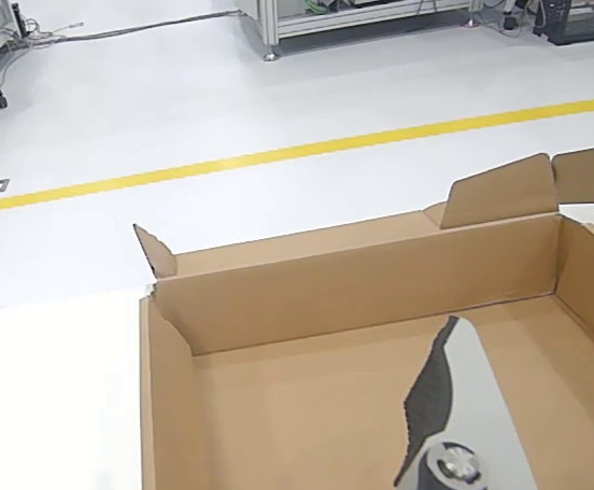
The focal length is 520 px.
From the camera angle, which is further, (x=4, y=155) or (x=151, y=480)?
(x=4, y=155)

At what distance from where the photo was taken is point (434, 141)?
2.235 metres

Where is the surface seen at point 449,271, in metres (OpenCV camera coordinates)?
(0.113, 0.021, 0.422)

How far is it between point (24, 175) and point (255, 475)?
2.328m

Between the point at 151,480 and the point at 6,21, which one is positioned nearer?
the point at 151,480

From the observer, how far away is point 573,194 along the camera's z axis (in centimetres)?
57.5

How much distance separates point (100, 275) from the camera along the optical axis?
1.643m

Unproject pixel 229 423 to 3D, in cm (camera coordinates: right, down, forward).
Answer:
(-4.4, 12.2, 34.5)

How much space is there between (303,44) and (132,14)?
1858 mm

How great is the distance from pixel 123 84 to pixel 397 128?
1658mm

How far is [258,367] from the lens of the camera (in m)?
0.387

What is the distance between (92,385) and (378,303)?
0.235 meters

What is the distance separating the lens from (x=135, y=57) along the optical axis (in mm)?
3427

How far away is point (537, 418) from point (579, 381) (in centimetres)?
4.6

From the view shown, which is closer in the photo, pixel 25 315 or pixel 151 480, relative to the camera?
pixel 151 480

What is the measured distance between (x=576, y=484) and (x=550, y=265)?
173 mm

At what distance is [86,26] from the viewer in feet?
13.614

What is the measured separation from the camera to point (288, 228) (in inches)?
71.63

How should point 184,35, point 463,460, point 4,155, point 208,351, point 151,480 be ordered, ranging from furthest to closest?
point 184,35 → point 4,155 → point 208,351 → point 151,480 → point 463,460

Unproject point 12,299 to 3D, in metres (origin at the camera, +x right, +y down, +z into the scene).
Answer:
(-0.931, 0.174, 1.549)

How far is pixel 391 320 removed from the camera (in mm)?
422

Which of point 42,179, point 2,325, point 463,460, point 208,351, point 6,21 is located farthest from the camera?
point 6,21

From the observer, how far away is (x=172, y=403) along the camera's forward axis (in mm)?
308
